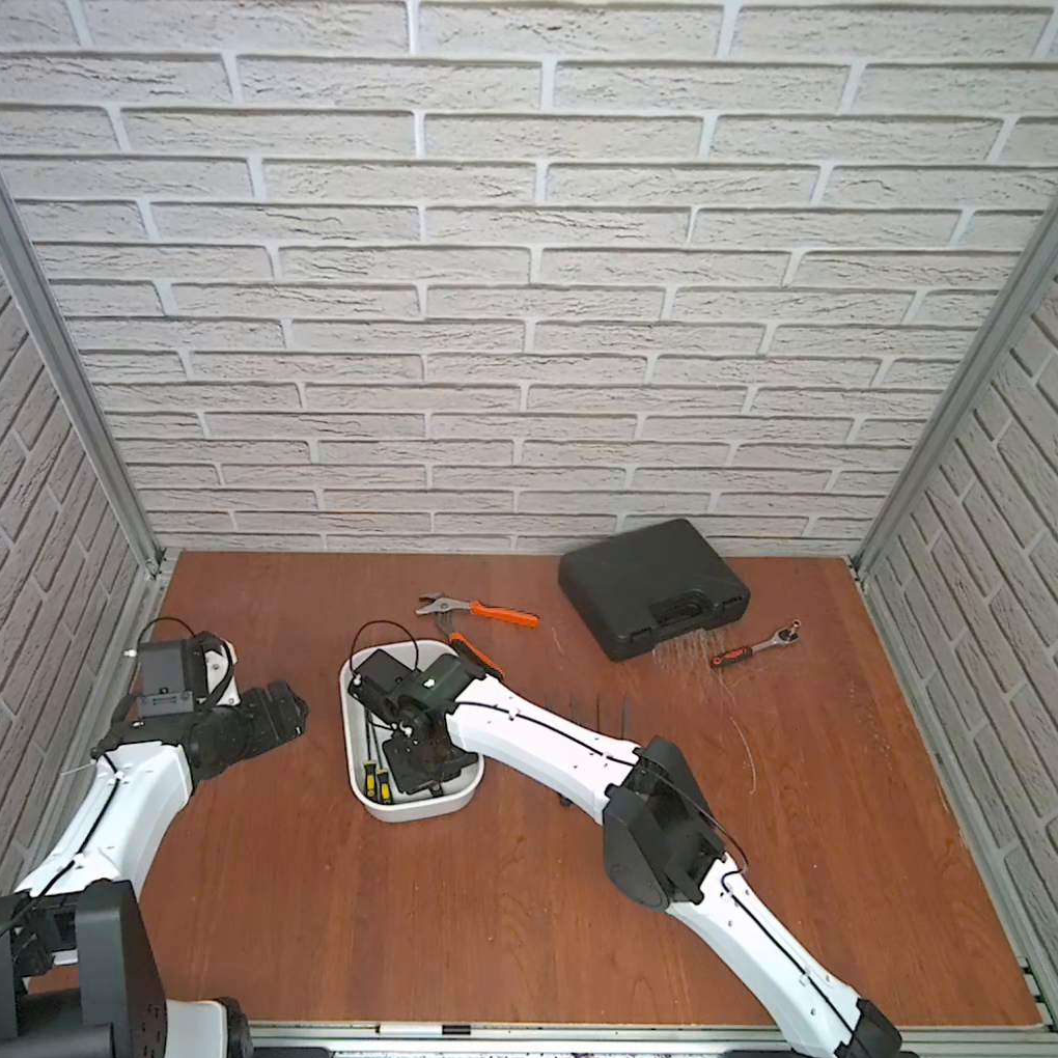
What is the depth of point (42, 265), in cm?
90.3
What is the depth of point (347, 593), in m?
1.189
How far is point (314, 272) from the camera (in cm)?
91.2
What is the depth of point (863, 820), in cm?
95.0
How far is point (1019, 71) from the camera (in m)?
0.753
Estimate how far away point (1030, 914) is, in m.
0.912
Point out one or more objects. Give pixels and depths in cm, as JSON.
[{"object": "orange handled pliers", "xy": [442, 603], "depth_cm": 116.1}, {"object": "red handled ratchet wrench", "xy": [786, 635], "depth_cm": 111.5}, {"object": "black plastic tool case", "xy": [677, 581], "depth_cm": 114.8}]
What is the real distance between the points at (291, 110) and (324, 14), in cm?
9.2
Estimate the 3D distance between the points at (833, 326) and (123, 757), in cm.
96.6
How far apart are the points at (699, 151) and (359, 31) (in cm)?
36.9
